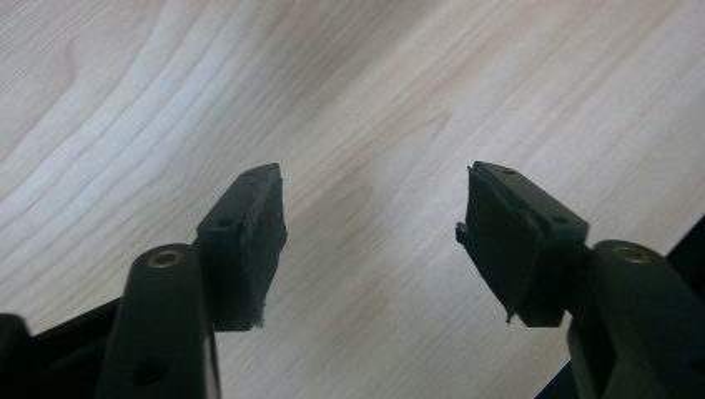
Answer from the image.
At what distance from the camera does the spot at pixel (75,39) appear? I'd estimate 152 mm.
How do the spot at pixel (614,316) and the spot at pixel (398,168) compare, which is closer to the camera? The closer one is the spot at pixel (614,316).
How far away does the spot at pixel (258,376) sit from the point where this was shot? I'd say 160 mm.
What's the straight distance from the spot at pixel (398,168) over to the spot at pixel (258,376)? Estimated: 112 mm.
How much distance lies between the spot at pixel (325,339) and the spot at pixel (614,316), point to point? Roughly 125 mm.
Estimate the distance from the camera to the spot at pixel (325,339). I'd estimate 163 mm.
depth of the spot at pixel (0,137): The depth is 150 mm.
